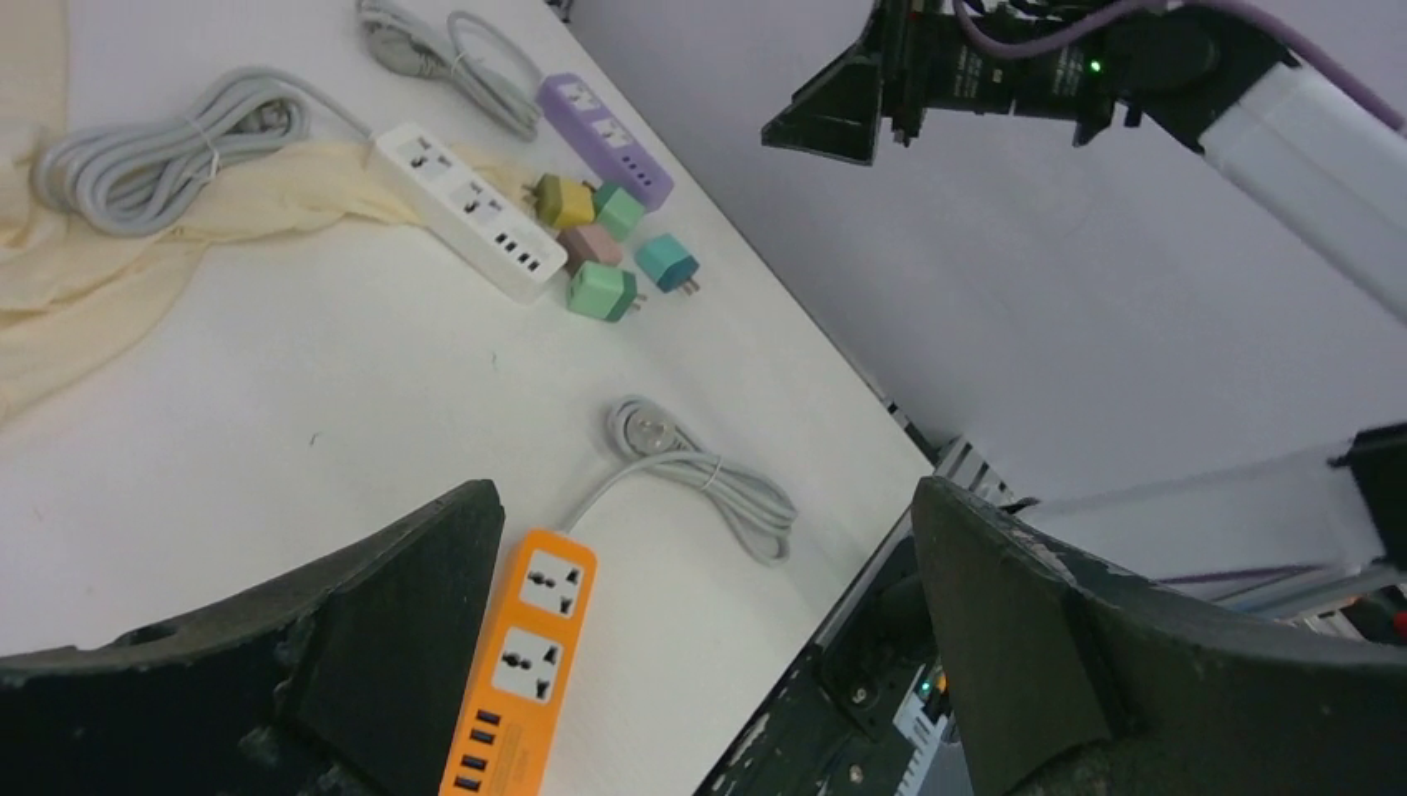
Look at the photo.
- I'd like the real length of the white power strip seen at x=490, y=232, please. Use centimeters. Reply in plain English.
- Looks like 15.7 centimetres.
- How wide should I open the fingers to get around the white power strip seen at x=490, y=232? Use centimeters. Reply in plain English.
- It measures about 5.6 centimetres.
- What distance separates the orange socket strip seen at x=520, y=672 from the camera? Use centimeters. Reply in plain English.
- 38.4 centimetres.
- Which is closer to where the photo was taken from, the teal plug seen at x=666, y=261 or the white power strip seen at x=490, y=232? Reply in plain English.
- The white power strip sits closer.
